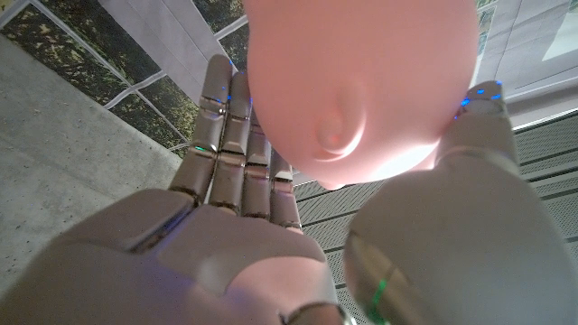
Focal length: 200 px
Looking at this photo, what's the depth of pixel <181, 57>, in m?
0.466 metres.
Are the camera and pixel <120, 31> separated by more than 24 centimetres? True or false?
True.
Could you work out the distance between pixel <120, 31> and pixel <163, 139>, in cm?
29.9 centimetres.
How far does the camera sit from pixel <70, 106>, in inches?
19.6 inches.
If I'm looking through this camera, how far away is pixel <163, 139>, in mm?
653 millimetres.
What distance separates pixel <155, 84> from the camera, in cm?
51.3 centimetres.
